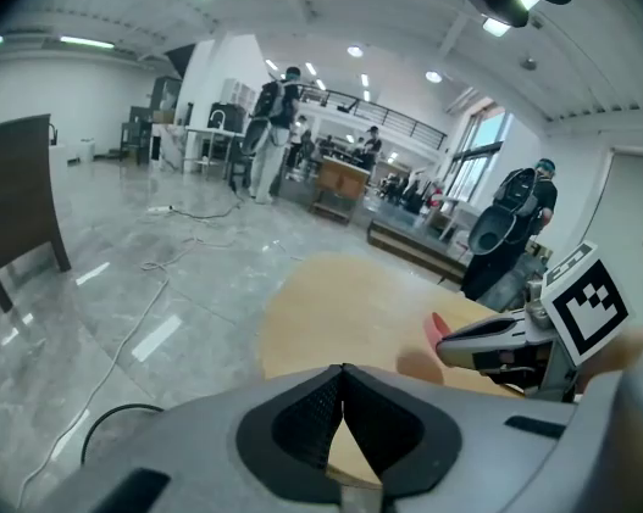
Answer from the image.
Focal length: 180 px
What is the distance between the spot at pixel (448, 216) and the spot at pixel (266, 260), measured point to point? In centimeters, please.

378.2cm

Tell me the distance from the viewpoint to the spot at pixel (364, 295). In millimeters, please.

346mm

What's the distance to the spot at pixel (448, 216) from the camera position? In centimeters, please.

333.8cm

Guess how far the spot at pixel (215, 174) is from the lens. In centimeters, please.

301.9cm

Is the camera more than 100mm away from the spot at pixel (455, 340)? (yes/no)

Yes

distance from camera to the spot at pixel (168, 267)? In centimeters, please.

83.8cm

